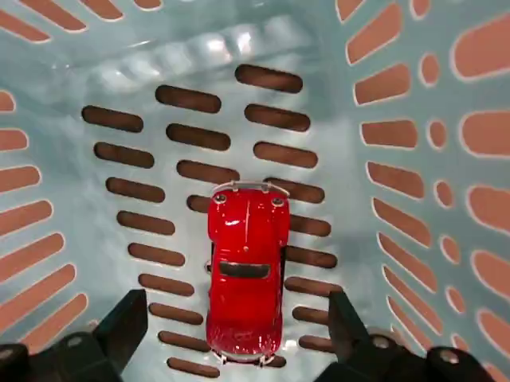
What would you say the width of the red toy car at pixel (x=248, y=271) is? Maybe 3.6 centimetres.
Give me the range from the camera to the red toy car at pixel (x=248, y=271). Somewhere near 15.2 centimetres.
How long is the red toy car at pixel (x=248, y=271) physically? Roughly 9.7 centimetres.
